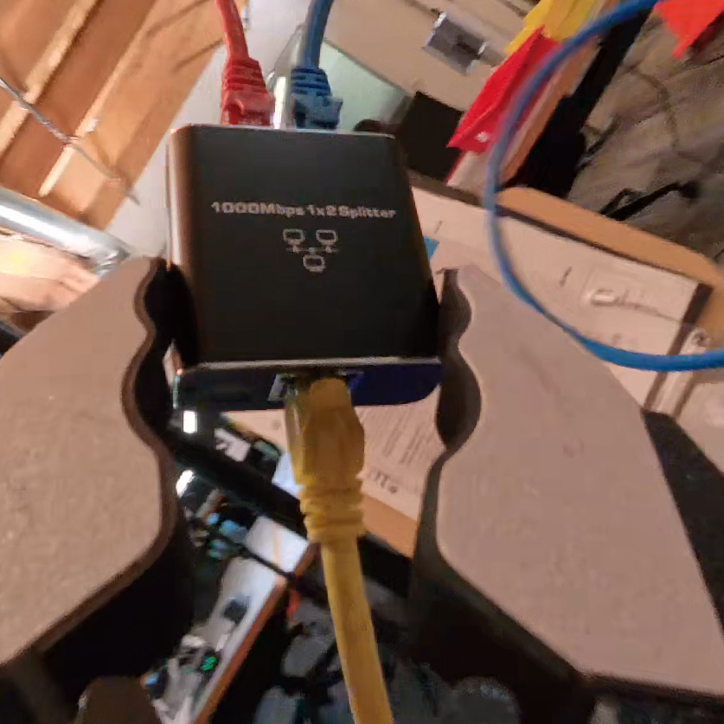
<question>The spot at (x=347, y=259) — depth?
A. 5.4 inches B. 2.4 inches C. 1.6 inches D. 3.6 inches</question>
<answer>A</answer>
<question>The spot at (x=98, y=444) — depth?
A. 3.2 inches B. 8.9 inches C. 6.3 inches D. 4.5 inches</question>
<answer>A</answer>
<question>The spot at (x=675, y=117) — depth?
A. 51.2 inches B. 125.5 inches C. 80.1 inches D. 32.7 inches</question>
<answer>B</answer>
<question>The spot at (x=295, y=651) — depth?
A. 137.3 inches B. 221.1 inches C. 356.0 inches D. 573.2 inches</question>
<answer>A</answer>
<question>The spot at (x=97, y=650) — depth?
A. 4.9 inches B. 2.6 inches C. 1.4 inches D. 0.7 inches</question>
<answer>B</answer>
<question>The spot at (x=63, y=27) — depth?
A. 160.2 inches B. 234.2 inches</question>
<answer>A</answer>
